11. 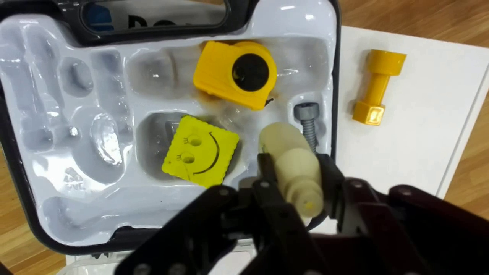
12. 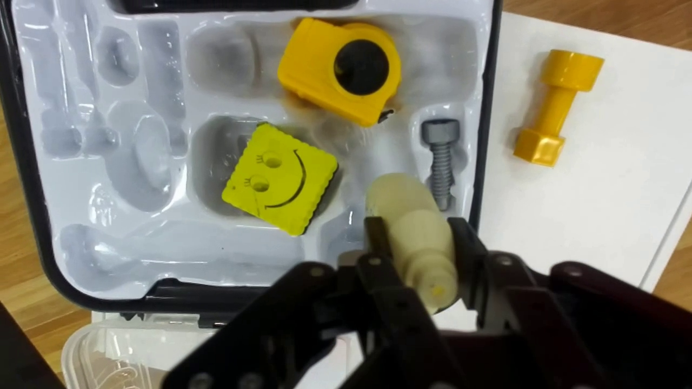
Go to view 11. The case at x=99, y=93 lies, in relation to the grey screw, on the left side of it in the image.
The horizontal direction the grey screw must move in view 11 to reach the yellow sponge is left.
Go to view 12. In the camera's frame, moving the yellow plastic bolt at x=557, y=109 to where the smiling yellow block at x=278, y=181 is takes 0.17 m left, 0.05 m down and 0.02 m back.
